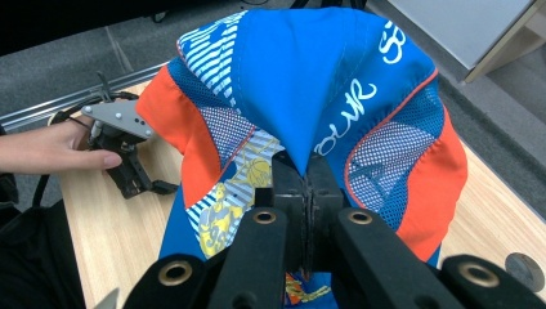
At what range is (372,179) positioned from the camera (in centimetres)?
13.3

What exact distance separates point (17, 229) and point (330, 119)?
50.9 centimetres

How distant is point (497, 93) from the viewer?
4.474 ft

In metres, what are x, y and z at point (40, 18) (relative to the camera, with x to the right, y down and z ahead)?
(-0.988, -0.578, 1.185)

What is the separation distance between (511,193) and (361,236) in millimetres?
514

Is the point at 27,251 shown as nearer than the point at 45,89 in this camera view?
Yes

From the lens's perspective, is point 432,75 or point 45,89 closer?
point 432,75

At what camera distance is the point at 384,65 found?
114 millimetres

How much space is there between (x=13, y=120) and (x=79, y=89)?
265 millimetres

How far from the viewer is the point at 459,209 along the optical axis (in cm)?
41.5

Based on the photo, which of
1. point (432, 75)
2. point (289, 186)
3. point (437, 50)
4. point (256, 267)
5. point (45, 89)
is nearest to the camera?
point (256, 267)

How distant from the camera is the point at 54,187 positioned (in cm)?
112.5

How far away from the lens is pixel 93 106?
0.28 m

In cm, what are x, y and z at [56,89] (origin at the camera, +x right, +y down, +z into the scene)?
(-96.3, -28.8, 123.5)

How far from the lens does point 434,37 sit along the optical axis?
1408 millimetres

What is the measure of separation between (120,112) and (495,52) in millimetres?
1517

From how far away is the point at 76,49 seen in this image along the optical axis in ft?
4.44

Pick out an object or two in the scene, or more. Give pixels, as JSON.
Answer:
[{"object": "cap", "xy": [309, 83]}]
